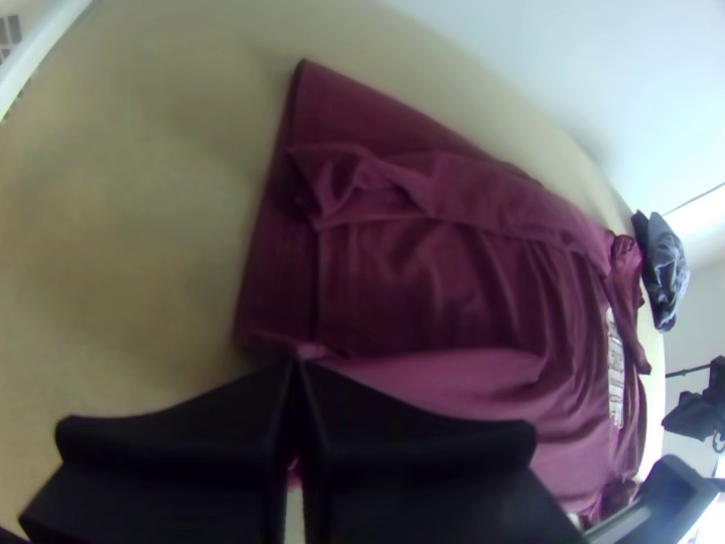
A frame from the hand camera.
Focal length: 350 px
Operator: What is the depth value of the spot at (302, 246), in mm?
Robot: 175
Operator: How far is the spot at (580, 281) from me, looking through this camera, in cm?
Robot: 34.7
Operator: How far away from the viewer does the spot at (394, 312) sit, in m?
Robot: 0.194
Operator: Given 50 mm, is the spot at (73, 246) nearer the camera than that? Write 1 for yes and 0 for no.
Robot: 0
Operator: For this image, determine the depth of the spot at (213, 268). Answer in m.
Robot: 0.151
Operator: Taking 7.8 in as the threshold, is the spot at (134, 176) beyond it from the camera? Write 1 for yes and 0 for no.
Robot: 0
